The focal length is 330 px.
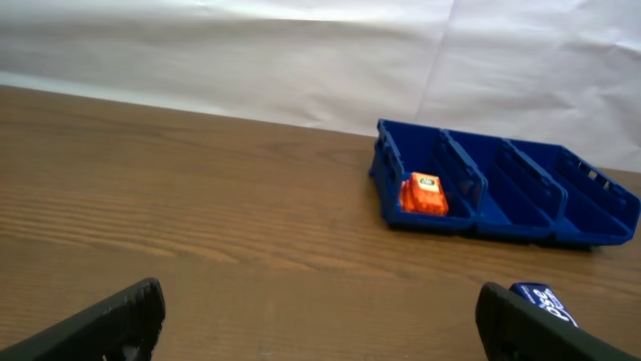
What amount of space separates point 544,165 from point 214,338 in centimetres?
52.5

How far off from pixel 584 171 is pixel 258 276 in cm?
45.9

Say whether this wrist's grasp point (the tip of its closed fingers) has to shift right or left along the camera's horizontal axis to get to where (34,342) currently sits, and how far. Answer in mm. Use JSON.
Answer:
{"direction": "left", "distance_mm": 56}

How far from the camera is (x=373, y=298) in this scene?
0.30 meters

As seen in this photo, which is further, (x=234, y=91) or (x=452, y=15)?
(x=234, y=91)

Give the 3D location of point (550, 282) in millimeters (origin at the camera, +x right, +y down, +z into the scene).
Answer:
(264, 112, 359)

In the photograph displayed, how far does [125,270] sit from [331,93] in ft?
1.38

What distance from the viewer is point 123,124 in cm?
51.7

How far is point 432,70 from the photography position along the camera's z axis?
0.55 metres

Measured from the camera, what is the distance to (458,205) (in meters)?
0.40

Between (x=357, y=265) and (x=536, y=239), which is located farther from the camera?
(x=536, y=239)

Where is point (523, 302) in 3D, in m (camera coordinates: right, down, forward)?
(0.051, 0.029, 0.078)

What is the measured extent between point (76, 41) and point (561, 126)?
0.88m

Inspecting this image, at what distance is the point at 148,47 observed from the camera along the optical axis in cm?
54.3

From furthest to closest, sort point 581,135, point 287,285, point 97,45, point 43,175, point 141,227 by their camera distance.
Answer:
point 581,135 > point 97,45 > point 43,175 > point 141,227 > point 287,285

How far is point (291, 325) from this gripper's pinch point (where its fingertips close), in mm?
192

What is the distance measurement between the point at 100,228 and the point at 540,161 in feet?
1.97

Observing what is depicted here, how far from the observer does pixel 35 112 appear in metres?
0.51

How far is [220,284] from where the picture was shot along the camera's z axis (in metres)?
0.29

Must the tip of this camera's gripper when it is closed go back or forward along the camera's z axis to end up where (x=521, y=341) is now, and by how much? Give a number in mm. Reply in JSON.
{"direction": "back", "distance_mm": 26}

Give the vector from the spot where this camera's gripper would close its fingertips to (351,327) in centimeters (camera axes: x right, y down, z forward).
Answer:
(3.2, 8.8, 17.8)

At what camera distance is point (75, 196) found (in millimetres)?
360

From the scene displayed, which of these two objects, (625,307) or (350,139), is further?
(350,139)

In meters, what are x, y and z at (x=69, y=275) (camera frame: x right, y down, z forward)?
(-0.208, 0.080, 0.275)

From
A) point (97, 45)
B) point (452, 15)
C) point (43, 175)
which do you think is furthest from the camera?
point (97, 45)

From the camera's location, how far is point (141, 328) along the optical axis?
90mm

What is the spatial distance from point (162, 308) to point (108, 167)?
38.2cm
